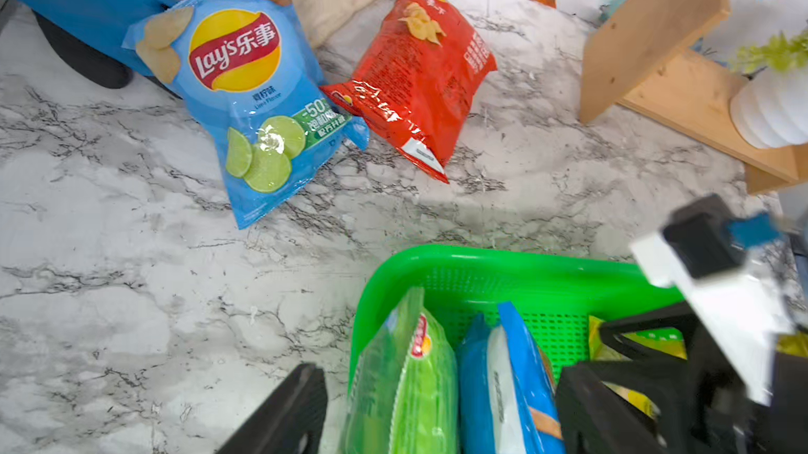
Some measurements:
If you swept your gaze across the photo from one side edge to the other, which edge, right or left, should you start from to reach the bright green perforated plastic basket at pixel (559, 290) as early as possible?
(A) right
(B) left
(A)

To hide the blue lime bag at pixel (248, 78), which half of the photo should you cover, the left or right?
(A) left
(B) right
(A)

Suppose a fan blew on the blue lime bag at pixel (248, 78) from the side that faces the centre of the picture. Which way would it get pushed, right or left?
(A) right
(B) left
(B)

